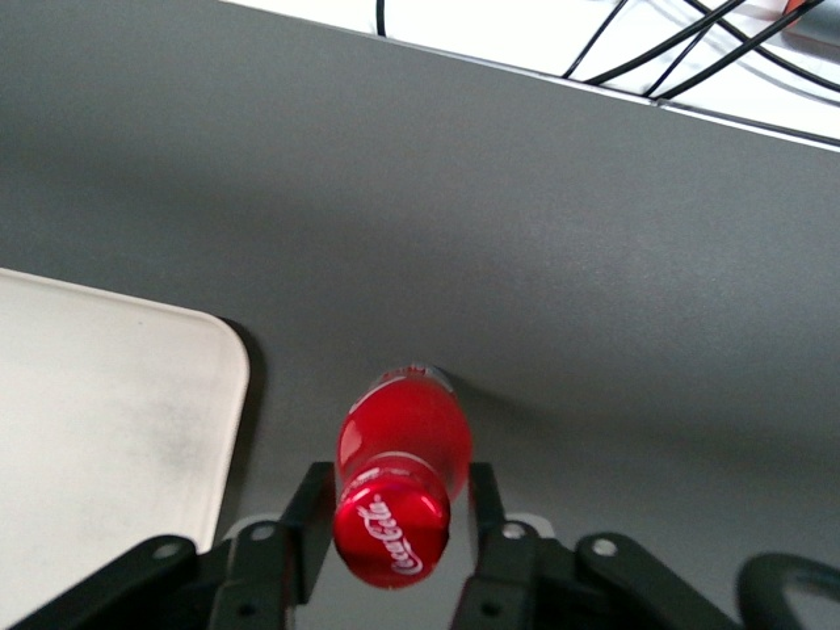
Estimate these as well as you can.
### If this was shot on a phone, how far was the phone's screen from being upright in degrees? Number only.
88

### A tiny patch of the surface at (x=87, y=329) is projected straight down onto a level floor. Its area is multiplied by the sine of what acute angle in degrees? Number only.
90

